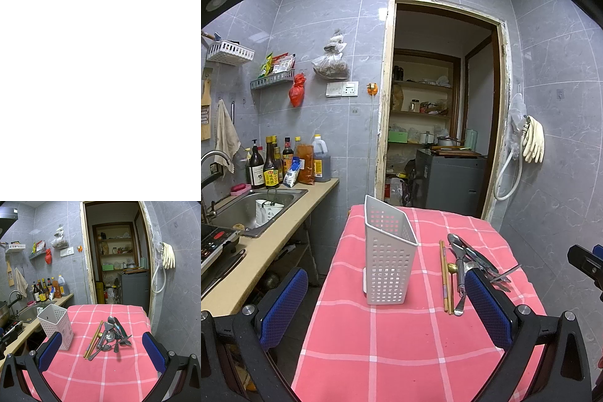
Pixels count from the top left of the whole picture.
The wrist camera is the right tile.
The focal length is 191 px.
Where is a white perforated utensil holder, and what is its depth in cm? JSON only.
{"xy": [389, 257], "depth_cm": 27.2}
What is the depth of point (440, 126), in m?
2.079
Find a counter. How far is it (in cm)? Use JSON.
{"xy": [244, 269], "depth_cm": 34.0}
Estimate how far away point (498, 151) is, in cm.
96.2
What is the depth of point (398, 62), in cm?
174.5
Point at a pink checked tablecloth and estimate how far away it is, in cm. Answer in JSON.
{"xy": [389, 334], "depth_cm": 26.4}
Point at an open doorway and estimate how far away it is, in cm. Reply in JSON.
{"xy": [442, 123], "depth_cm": 208.0}
